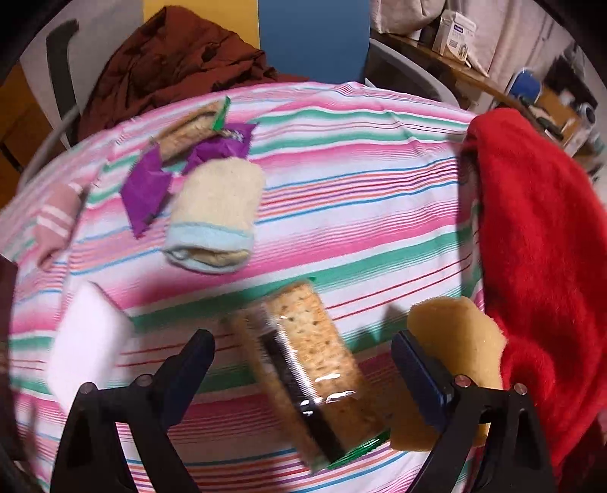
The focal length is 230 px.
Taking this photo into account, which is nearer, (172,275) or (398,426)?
(398,426)

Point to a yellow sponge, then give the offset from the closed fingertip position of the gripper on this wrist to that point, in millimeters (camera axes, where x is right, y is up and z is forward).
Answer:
(451, 341), offset (65, 3, -45)

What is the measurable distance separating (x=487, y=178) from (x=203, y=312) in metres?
0.249

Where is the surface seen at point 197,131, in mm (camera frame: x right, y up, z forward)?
(-83, 106, 148)

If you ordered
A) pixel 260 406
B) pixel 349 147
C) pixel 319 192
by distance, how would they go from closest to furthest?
pixel 260 406 → pixel 319 192 → pixel 349 147

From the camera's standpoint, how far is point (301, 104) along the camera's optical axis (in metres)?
0.222

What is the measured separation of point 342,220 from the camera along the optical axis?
16.5cm

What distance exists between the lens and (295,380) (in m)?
0.101

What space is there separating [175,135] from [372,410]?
23.9cm

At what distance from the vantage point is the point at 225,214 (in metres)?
0.120

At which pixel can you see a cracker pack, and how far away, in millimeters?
(311,363), 105 millimeters

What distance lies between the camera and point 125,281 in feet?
0.434

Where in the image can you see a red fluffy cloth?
[538,265]

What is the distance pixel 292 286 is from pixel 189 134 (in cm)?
14.8

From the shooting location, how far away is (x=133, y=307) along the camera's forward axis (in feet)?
0.412

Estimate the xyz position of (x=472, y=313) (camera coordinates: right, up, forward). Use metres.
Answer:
(0.079, -0.023, 0.085)

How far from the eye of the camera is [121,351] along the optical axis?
11.2cm

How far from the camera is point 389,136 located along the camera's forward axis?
0.214 meters

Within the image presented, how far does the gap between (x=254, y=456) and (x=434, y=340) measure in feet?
0.374

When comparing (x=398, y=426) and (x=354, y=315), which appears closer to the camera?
(x=398, y=426)
